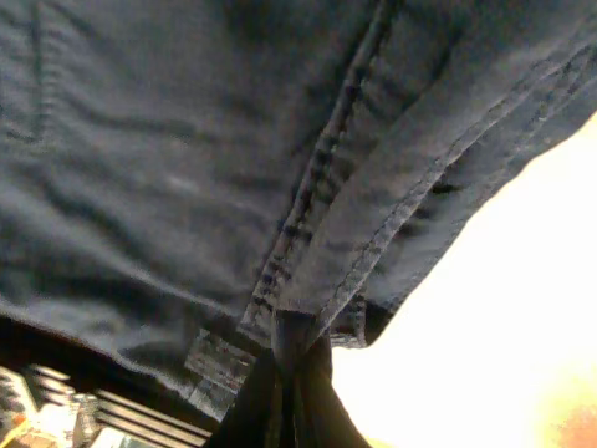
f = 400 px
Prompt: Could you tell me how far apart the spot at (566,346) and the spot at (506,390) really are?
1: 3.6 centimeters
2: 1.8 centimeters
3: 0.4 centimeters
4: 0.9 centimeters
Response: 1

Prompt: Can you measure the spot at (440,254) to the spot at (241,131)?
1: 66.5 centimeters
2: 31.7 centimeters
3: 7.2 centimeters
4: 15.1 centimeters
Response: 3

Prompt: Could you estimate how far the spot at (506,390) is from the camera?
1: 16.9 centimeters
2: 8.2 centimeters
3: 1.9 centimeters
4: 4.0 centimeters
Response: 1

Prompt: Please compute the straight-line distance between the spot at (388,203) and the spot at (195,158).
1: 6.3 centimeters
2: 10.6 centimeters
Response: 1

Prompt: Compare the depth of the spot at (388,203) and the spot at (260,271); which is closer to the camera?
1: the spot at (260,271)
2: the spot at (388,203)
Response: 2

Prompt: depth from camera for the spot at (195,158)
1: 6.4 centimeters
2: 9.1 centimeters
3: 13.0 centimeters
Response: 3

